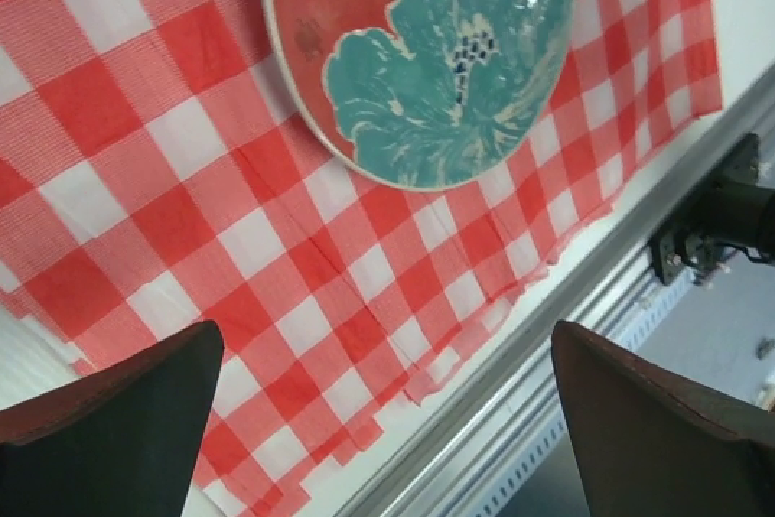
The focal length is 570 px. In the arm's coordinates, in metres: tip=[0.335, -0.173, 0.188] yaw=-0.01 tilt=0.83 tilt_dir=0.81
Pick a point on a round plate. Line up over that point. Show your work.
Round plate: at (420, 25)
Where the gripper would land: (164, 225)
Offset right in the image ≈ 0.145 m
Offset up in the image ≈ 0.097 m
Image right, in the arm's axes = (cos(yaw), sin(yaw)) = (cos(-0.01), sin(-0.01)) = (1.000, -0.010)
Image up, in the arm's axes = (-sin(yaw), cos(yaw)) = (0.010, 1.000)
Move = offset right × image right + offset up × image up = 0.145 × (1.000, -0.010) + 0.097 × (0.010, 1.000) = (0.146, 0.096) m
Goal = tip + move = (0.335, -0.173) + (0.146, 0.096) = (0.481, -0.077) m
Distance to move = √(0.146² + 0.096²) = 0.175 m
Already lined up (within 0.02 m)? 0.175 ≥ 0.02, so no
